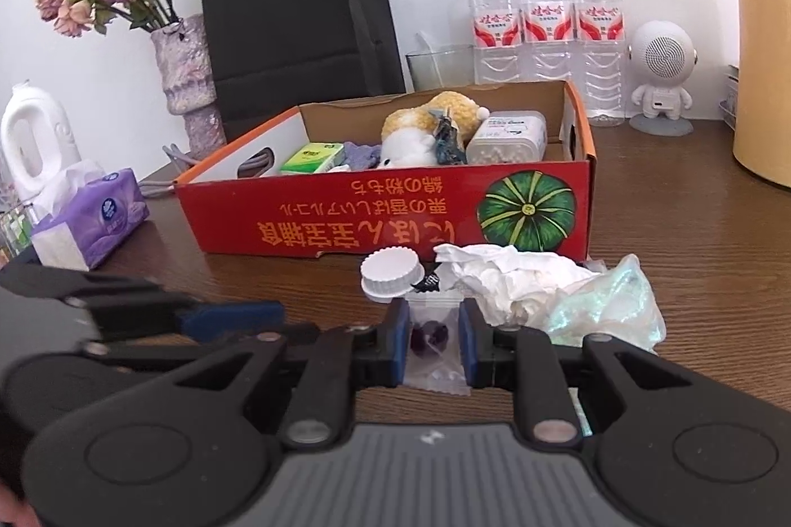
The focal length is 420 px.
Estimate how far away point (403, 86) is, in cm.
56.1
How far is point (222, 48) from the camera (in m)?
0.497
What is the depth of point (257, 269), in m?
0.300
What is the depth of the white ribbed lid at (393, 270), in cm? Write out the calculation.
Real size ≈ 3.9 cm
Edge pixels: (361, 287), (418, 258)
Size in the image = √((418 − 361)² + (287 − 258)²) = 64 px
Depth = focal length × real size / size in the image = 420 × 3.9 / 64 = 25.6 cm
